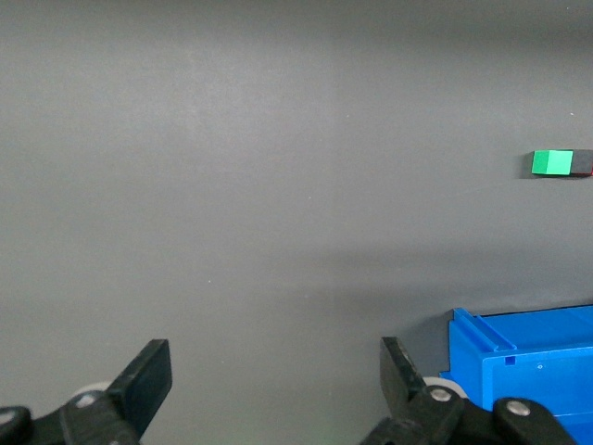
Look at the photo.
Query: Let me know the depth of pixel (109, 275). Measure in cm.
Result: 57.8 cm
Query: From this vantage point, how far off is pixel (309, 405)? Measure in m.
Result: 0.624 m
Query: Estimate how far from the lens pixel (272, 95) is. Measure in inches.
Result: 21.2 in
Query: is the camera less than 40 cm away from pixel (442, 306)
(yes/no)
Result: No
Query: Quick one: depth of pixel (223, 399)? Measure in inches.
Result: 24.3 in
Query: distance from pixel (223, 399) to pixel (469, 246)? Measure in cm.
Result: 48.8 cm
